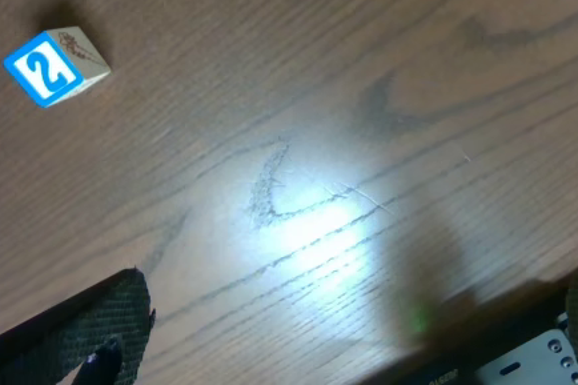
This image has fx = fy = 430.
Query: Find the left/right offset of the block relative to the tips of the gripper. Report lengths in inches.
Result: left by 5.9
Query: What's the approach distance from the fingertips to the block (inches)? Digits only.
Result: 5.5
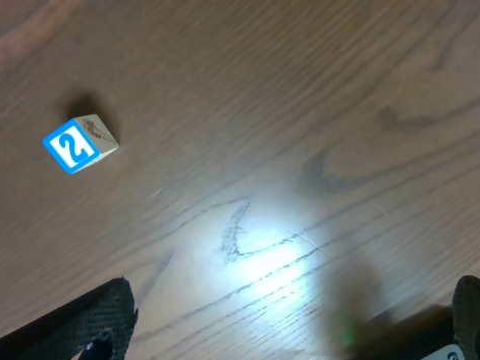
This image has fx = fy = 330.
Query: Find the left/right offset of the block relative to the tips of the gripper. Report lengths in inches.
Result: left by 5.6
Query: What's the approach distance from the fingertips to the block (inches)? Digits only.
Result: 5.6
